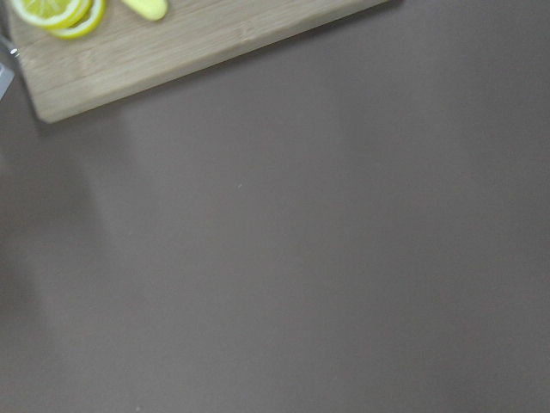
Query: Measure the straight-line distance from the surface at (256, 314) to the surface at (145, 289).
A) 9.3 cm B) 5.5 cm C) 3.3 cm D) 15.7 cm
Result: A
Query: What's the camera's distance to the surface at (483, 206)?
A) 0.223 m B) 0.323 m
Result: B
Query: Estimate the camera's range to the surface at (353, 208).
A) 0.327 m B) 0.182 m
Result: A
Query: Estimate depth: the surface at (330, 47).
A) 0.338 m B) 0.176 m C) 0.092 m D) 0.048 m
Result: A
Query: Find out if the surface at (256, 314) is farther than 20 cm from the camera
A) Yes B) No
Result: A
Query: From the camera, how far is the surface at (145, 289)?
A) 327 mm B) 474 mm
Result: A
